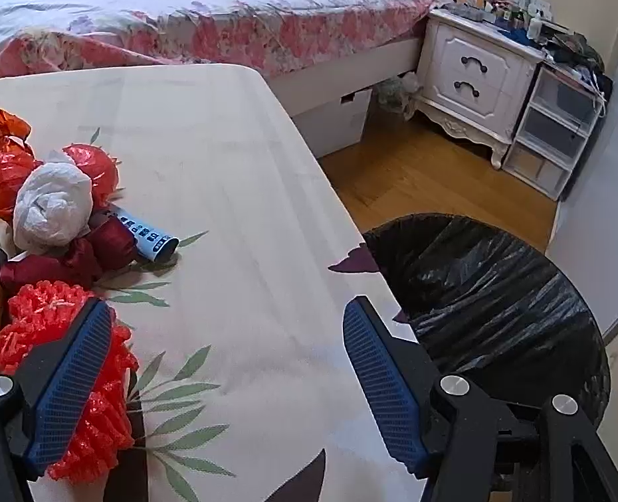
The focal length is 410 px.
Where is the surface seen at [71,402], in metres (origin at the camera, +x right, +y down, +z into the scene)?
(-0.051, 0.036, 0.077)

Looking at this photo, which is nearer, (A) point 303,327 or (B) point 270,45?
(A) point 303,327

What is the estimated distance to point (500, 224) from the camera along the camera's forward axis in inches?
56.49

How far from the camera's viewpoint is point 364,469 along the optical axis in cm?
15.3

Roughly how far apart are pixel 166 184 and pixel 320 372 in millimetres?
159

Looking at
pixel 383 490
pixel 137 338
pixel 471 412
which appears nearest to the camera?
pixel 471 412

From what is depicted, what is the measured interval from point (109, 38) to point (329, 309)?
2.087 feet

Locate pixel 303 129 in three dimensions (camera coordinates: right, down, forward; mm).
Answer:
(-12, -397, 1315)

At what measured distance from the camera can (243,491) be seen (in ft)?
0.451

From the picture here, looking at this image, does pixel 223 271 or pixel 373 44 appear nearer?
pixel 223 271

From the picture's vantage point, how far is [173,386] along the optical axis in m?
0.162

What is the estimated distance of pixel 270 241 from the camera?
0.235 m

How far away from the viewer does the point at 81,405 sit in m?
0.084

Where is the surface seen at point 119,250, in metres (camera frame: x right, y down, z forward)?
(-0.093, 0.001, 0.187)

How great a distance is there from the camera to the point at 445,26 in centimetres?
151.4

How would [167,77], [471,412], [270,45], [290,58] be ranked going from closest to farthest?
[471,412]
[167,77]
[270,45]
[290,58]

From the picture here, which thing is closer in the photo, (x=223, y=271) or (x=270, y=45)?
(x=223, y=271)

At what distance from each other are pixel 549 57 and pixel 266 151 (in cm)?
165.5

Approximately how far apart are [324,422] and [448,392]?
9.9 centimetres

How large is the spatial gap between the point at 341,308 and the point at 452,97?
1.751 meters

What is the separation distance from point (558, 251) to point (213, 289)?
127.2cm

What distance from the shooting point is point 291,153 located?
0.307 m

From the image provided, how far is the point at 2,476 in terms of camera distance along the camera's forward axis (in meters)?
0.044
